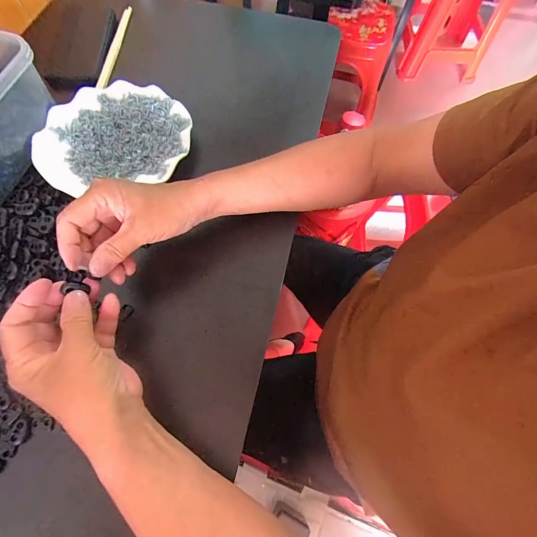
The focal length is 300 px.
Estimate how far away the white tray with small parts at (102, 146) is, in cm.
38.2
